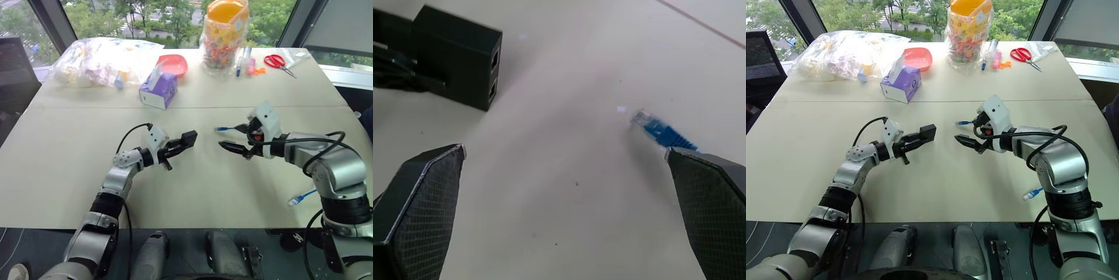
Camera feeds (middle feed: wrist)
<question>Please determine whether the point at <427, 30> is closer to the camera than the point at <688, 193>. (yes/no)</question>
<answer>No</answer>
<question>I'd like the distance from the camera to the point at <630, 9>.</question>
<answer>24.2 cm</answer>
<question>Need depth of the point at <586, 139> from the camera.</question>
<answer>18.8 cm</answer>
